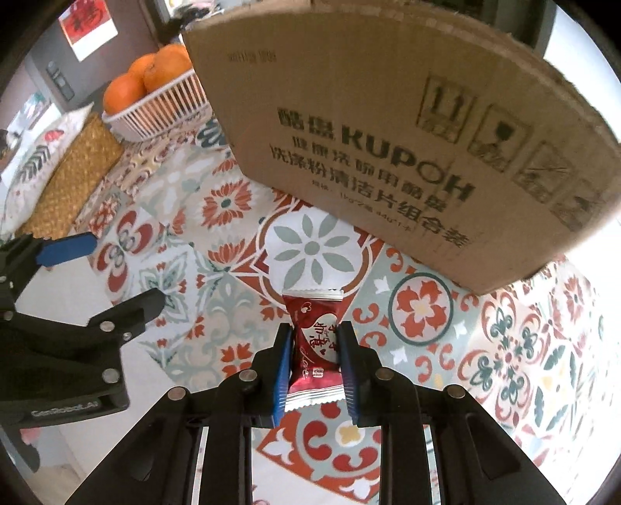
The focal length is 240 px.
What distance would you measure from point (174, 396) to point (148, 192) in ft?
0.860

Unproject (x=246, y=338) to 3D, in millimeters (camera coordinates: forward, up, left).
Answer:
(161, -50, 48)

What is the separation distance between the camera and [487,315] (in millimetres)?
148

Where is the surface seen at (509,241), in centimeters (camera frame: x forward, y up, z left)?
(8.9, 1.3, -9.7)

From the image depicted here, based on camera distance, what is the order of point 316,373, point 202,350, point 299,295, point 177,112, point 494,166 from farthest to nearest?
1. point 177,112
2. point 202,350
3. point 299,295
4. point 316,373
5. point 494,166

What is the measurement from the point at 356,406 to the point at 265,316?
0.369 feet

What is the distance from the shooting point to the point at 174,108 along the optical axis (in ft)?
0.788

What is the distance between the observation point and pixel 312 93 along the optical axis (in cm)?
8.8

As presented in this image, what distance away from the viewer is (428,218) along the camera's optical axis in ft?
0.391

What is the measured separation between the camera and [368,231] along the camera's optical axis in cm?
17.6

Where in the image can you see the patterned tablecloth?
[217,202]

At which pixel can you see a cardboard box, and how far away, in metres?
[388,136], 0.089 metres

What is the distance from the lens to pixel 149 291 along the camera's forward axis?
0.357ft

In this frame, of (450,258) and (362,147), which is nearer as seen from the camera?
(362,147)

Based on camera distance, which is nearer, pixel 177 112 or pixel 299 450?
pixel 299 450

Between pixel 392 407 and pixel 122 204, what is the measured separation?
0.339 meters

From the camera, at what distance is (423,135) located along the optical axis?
0.077 m

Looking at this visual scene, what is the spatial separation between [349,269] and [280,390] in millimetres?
113

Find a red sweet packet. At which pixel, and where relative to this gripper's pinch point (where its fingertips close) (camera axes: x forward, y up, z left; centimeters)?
(314, 349), offset (-2.7, 0.0, 0.1)

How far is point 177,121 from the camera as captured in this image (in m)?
0.264
